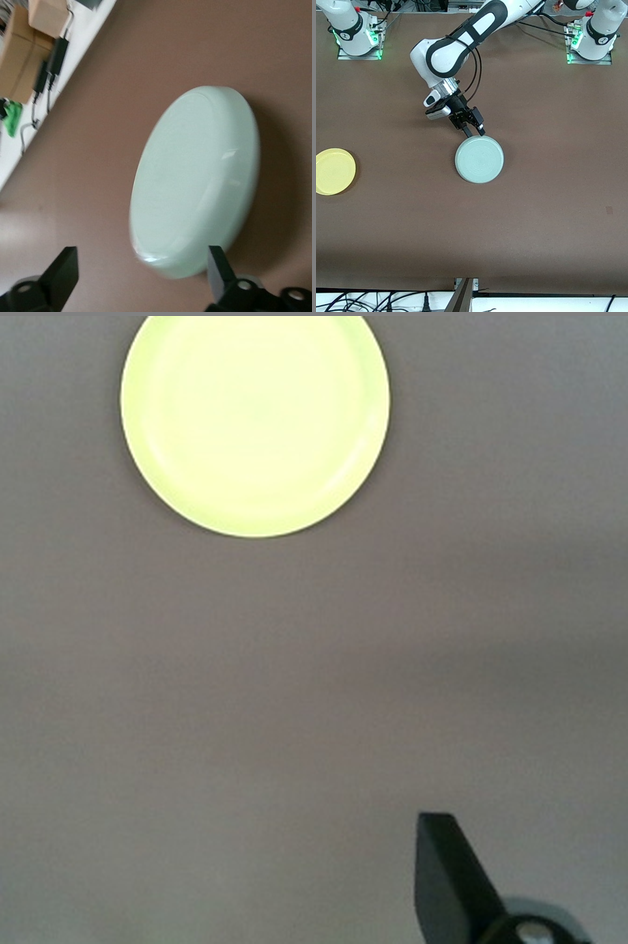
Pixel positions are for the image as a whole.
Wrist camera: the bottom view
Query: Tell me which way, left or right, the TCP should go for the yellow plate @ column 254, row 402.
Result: right
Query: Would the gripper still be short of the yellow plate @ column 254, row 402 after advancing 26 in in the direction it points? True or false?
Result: false
